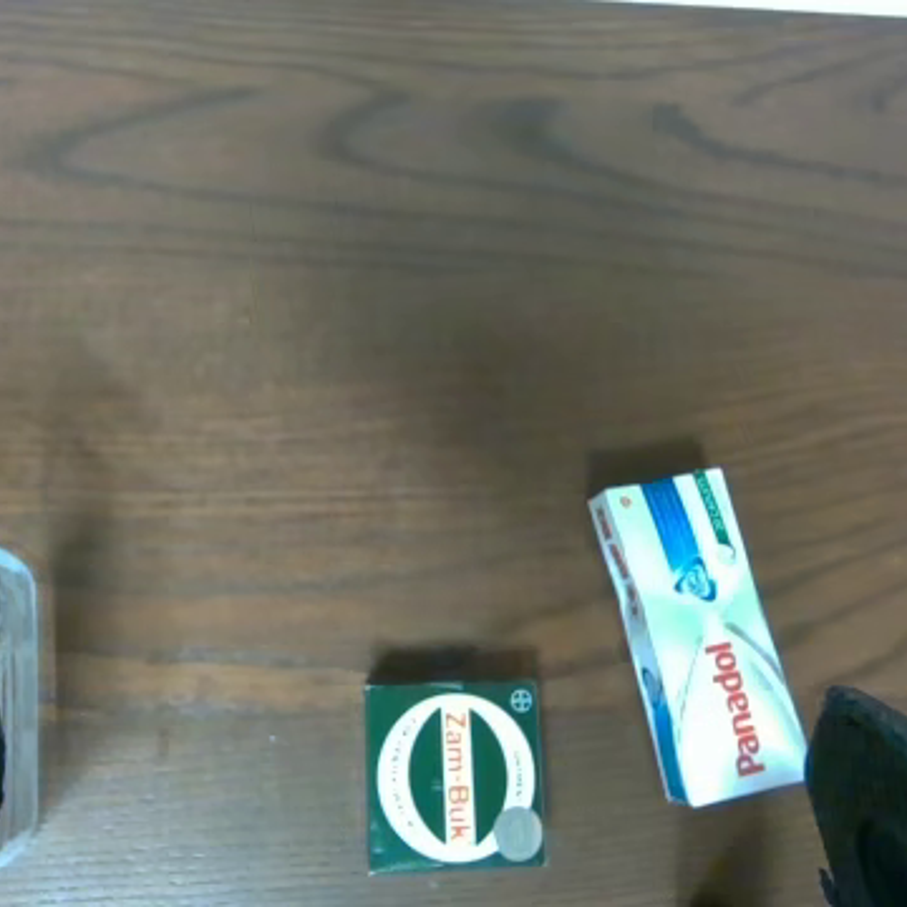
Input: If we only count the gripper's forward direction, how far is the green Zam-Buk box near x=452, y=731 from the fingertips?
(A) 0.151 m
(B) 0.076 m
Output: A
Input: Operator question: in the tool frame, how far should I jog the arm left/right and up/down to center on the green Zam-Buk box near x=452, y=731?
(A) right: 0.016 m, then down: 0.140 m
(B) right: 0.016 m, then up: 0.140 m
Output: A
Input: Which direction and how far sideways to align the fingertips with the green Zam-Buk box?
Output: right: 0.016 m
